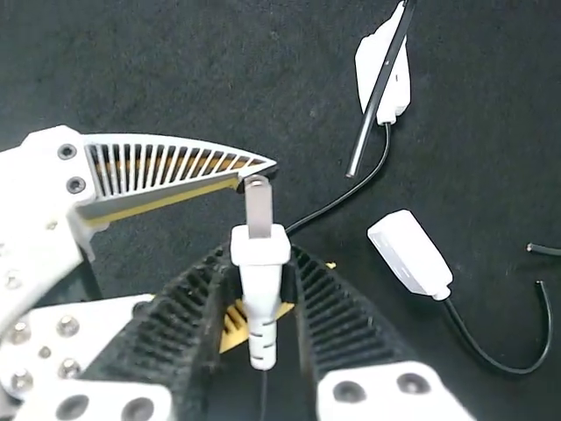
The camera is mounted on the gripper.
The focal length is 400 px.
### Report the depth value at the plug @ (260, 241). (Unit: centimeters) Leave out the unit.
11.3

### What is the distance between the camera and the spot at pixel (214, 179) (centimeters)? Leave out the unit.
13.8

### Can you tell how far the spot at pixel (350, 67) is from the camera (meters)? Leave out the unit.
0.273

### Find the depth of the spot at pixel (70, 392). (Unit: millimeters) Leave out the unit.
74

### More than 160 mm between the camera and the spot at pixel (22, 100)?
Yes

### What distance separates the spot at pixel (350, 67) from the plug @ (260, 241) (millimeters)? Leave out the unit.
199

